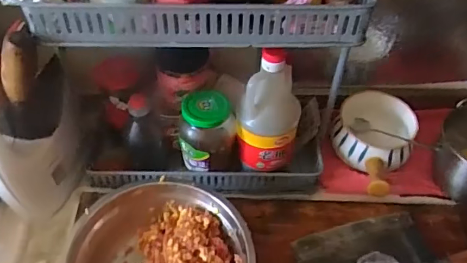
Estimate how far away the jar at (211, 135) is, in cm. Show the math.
Edge pixels: (207, 90), (207, 171)
True size ≈ 11.3 cm
Size in the image = 171 − 90 = 81 px
Focal length ≈ 430 px
Distance = focal length × true size / size in the image = 430 × 11.3 / 81 = 60.0 cm
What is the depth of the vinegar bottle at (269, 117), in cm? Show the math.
Edge pixels: (280, 48), (262, 171)
True size ≈ 16.8 cm
Size in the image = √((280 − 262)² + (171 − 48)²) = 124 px
Distance = focal length × true size / size in the image = 430 × 16.8 / 124 = 58.3 cm
